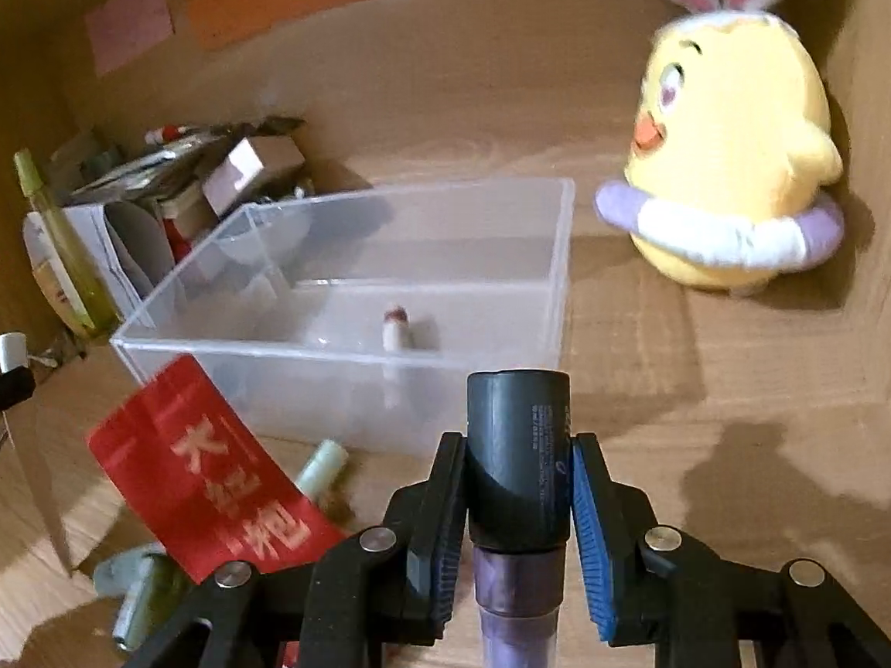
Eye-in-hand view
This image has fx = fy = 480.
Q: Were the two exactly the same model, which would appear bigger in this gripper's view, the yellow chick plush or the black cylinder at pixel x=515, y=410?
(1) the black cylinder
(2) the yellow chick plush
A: 1
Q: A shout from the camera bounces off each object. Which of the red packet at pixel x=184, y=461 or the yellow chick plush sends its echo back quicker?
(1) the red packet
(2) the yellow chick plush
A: 1
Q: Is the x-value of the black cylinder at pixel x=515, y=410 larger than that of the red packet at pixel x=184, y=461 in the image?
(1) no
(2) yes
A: 2
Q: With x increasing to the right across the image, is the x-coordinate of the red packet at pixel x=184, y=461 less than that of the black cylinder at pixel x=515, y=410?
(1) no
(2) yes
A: 2
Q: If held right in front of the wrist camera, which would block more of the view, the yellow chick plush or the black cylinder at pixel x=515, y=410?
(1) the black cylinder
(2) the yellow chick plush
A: 2
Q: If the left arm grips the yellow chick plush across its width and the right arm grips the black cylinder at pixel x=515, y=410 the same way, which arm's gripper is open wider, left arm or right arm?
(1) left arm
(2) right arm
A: 1
